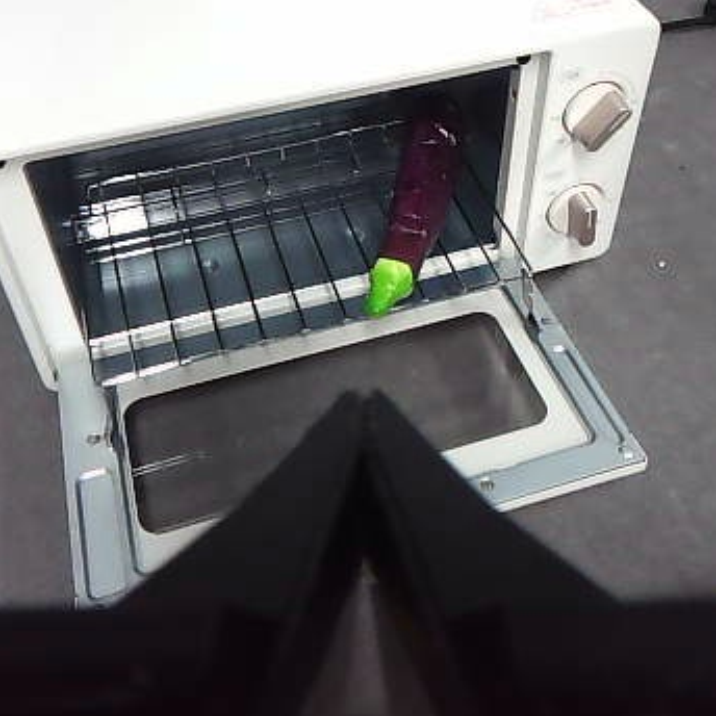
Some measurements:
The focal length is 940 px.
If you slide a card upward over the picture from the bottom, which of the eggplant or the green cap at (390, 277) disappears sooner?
the green cap
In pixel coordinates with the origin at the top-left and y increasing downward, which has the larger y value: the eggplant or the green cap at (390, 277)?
the green cap
